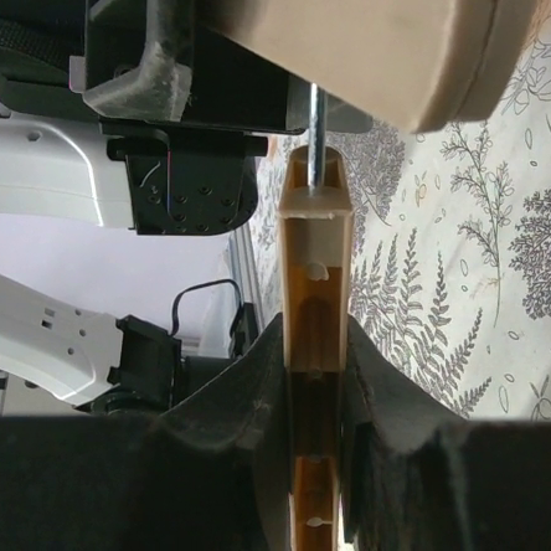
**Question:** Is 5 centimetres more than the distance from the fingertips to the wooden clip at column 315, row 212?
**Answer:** no

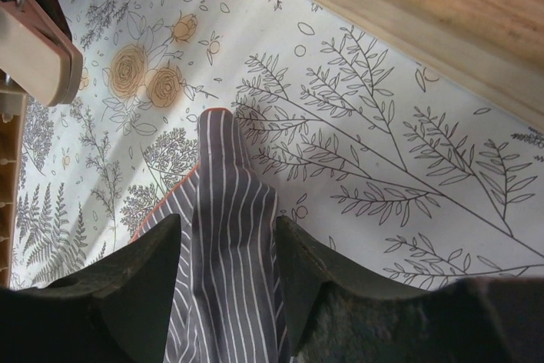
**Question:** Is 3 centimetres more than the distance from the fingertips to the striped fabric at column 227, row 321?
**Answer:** no

